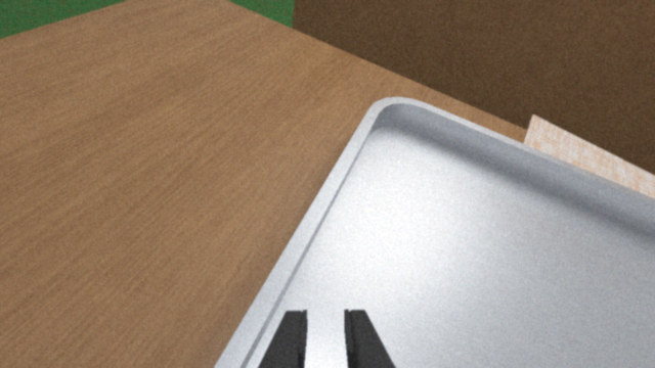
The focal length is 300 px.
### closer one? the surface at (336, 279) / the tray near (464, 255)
The surface at (336, 279)

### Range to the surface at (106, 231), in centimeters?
Roughly 15.1 centimeters

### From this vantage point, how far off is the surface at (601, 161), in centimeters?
Roughly 27.9 centimeters

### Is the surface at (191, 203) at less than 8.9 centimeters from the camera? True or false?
False

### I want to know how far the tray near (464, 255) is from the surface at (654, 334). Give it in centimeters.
Roughly 11.3 centimeters

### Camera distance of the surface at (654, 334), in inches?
Roughly 6.7 inches

